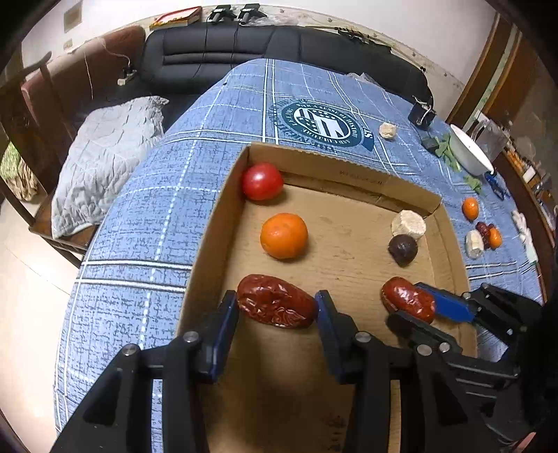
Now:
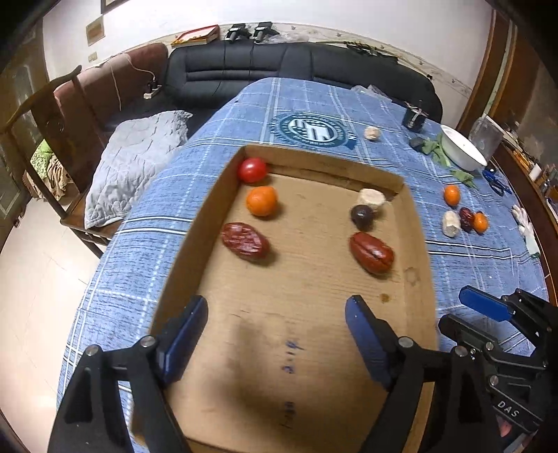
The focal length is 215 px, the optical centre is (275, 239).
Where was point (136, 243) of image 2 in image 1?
[105, 305]
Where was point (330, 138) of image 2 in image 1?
[344, 134]
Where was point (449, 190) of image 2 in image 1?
[468, 203]
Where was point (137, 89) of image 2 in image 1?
[111, 75]
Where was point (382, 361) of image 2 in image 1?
on the gripper
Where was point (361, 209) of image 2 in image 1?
[402, 241]
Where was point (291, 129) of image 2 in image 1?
[298, 121]
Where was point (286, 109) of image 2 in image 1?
[286, 95]
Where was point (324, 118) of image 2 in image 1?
[331, 108]
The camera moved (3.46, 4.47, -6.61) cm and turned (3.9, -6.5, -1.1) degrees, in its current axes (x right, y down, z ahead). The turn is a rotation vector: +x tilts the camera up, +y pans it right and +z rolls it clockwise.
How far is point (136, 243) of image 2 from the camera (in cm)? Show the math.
Same point in image 1: (105, 305)
Lens distortion: too large to triangulate
Estimated depth ≈ 17.8 cm
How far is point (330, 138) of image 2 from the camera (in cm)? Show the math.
Same point in image 1: (344, 134)
Lens distortion: too large to triangulate
Estimated depth ≈ 31.8 cm
